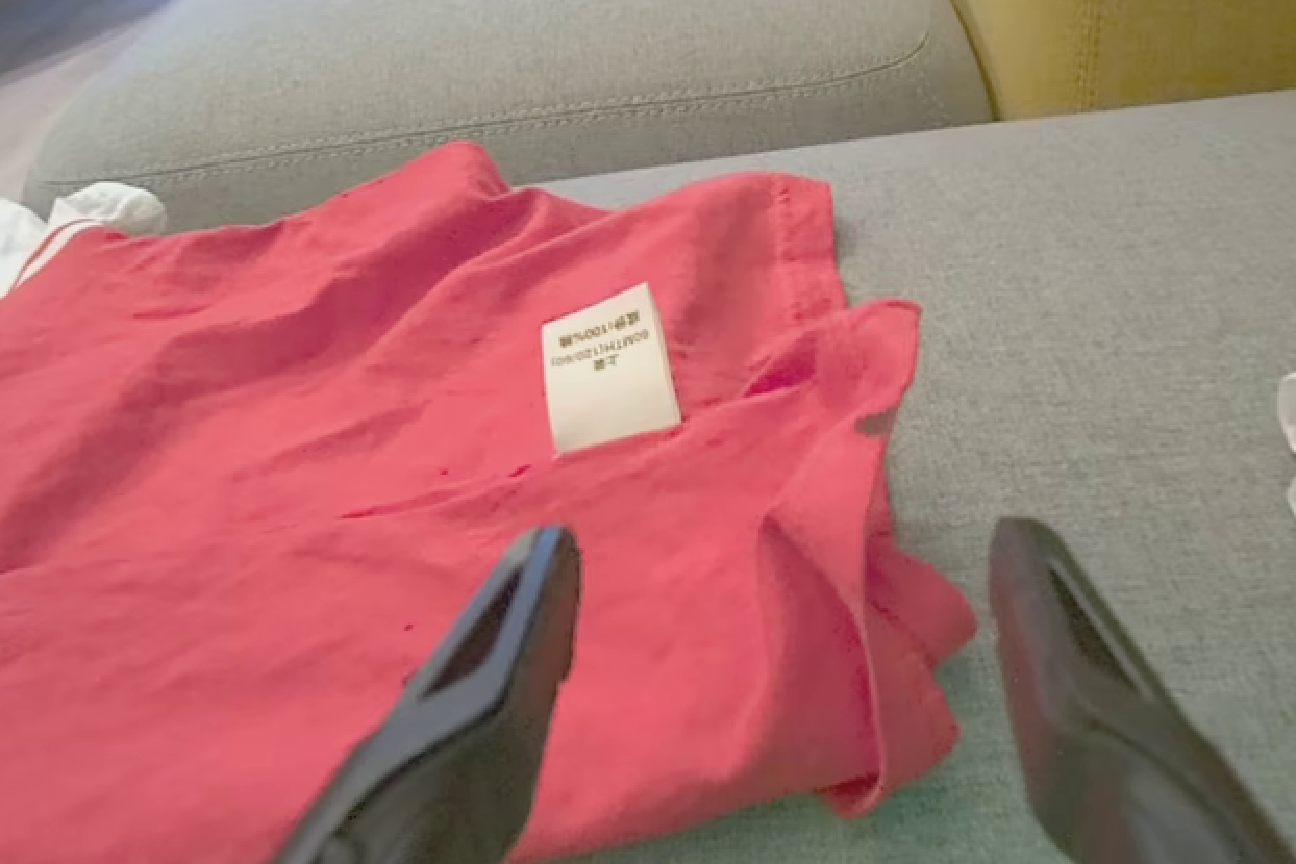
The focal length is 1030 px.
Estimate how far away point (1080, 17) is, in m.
0.502
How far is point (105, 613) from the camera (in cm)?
20.3
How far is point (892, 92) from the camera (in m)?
0.546
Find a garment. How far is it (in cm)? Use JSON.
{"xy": [130, 513], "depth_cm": 23.7}
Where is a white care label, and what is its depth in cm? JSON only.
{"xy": [611, 398], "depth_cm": 20.7}
